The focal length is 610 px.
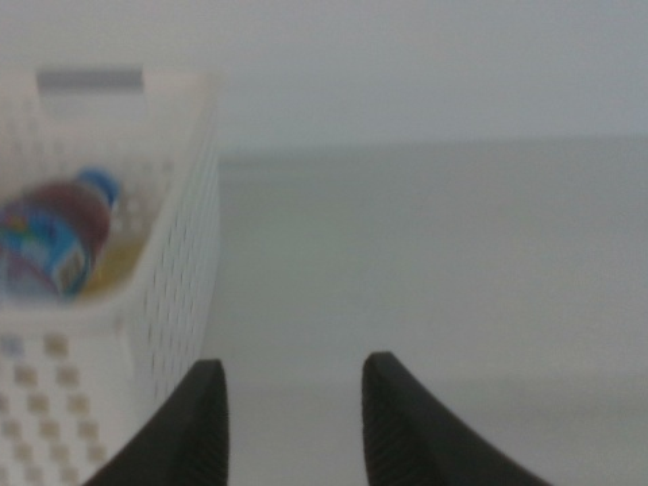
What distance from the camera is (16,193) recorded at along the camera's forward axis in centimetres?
44.4

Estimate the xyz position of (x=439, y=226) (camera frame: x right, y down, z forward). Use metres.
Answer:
(0.093, -0.014, 0.498)

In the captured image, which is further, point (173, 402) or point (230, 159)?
point (230, 159)

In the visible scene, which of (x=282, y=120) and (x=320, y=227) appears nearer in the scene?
(x=320, y=227)

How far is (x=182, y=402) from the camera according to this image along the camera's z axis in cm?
9.4

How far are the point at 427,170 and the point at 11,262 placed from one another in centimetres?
38.7

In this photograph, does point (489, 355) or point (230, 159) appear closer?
point (489, 355)

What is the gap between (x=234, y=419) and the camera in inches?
12.96

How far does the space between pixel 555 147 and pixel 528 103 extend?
0.175ft

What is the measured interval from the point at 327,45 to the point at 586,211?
27.8 centimetres

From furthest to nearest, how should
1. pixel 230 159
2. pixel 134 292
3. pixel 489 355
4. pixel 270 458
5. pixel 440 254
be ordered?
pixel 230 159 > pixel 440 254 > pixel 489 355 > pixel 270 458 > pixel 134 292

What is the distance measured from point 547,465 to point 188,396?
25.7 centimetres

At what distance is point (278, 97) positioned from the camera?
61.7cm

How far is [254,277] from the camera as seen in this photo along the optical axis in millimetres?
443

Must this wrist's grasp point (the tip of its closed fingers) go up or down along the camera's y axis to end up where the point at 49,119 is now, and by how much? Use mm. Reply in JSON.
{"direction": "up", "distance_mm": 116}

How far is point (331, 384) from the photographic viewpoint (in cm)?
35.1

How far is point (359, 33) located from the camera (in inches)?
23.03

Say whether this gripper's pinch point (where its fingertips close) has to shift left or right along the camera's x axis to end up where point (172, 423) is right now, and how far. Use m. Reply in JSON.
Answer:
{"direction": "left", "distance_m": 0.019}

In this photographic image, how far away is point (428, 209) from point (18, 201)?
31.7cm

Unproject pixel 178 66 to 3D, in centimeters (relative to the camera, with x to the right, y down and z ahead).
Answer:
(-14.2, -17.3, 59.4)

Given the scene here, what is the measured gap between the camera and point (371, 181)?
1.874 ft

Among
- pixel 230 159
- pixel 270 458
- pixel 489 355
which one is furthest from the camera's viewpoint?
pixel 230 159

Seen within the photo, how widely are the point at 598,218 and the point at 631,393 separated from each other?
0.20 metres

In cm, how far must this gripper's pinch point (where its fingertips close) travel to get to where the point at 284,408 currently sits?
22.6

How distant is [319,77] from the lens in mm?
608

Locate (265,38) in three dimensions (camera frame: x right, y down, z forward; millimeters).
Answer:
(-56, -196, 585)

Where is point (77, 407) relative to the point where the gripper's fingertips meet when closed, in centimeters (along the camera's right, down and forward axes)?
(-8.8, 3.2, 10.3)
